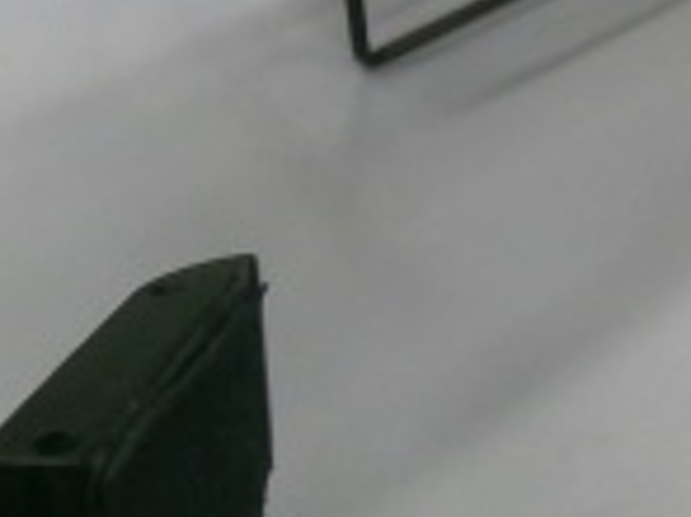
distance from camera to the spot at <185, 44>, in inches? Number only. 10.1
Tell me the distance between the spot at <185, 119> and the spot at <453, 509>. Answer in inches. Number only. 4.4
Could you work out the distance between the spot at <58, 227> and the spot at <185, 44>, in inches? Number only. 2.3
If I'm looking through this camera, how far away is the spot at <185, 119>, in inches? Number only. 9.5
What distance is there between the spot at <392, 293> and the spot at <190, 392>, in inches? Number only. 5.2
Is the spot at <190, 392> nearer to the camera than the spot at <58, 227>, or the other way round? spot at <190, 392>
Assess if the spot at <392, 293> is at a larger distance from the camera than the spot at <63, 143>. Yes or no? no
From where this photo was taken, how far away is the spot at <453, 509>, in inches? Number only. 7.1
